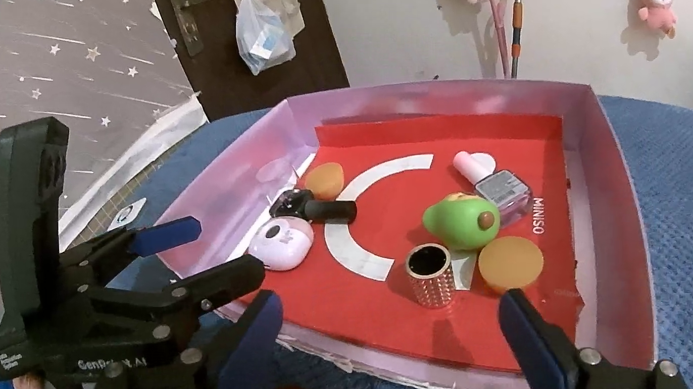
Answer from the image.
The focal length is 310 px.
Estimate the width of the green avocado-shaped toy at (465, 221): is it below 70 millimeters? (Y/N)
Y

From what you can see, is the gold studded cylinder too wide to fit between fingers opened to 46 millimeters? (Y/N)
N

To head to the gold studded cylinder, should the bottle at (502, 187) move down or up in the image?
Down

